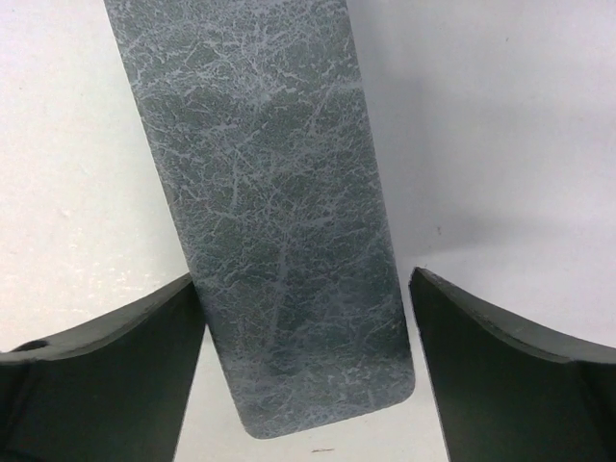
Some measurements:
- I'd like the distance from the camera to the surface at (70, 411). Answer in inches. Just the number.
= 2.5
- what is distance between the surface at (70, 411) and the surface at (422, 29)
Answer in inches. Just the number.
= 6.2
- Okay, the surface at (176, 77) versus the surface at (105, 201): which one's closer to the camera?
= surface at (176, 77)
